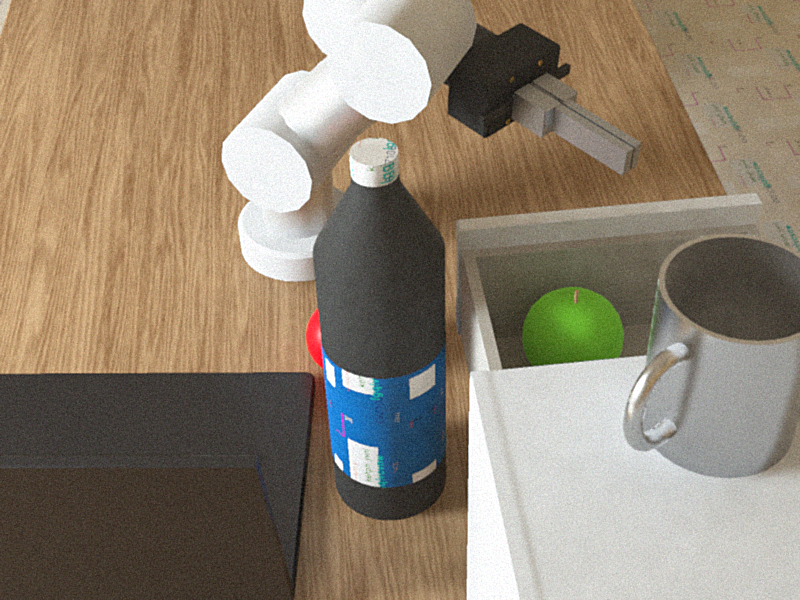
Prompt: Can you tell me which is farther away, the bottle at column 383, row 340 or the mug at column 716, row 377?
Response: bottle

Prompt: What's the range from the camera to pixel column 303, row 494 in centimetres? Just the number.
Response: 93.8

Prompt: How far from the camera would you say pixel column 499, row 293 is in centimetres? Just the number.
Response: 86.3

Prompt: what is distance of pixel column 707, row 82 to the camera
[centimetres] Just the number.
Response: 248.9

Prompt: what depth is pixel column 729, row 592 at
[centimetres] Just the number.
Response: 59.7

